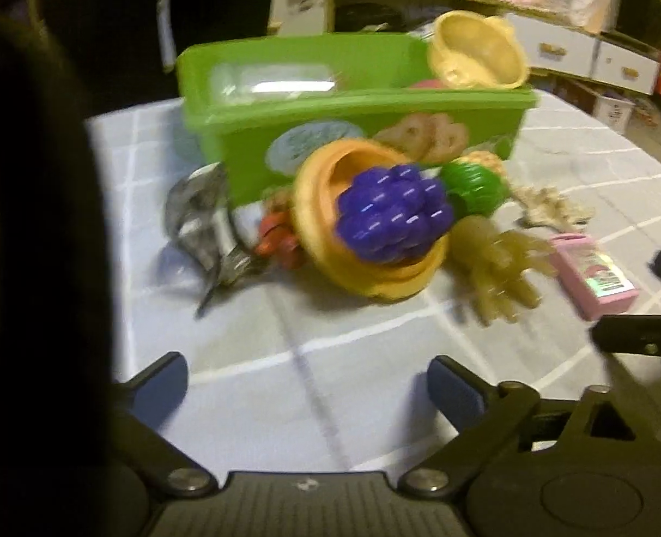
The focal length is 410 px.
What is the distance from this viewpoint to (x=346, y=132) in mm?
229

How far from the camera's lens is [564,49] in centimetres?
107.2

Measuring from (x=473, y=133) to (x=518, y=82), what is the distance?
0.057m

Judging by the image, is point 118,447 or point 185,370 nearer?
point 118,447

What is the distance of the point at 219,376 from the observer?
0.507 ft

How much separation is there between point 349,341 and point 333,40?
0.326m

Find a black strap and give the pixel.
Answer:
(32, 268)

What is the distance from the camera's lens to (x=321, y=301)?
0.188 m

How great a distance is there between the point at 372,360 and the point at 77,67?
57.9 cm

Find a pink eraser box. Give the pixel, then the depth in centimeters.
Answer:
[594, 279], 18.3 centimeters

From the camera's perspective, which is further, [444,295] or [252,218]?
[252,218]

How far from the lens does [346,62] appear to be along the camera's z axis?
1.264ft

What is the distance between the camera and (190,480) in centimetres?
5.9

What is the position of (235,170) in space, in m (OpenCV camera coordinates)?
(-0.053, -0.055, 0.220)

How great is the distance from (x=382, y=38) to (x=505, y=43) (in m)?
0.157

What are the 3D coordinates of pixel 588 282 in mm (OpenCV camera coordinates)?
(135, 7, 181)

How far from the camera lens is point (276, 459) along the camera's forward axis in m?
0.130

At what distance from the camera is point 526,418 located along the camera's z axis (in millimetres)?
84

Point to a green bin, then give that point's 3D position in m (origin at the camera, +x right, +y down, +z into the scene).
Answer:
(359,126), at (0.018, -0.083, 0.229)

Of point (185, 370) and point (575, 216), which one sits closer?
point (185, 370)
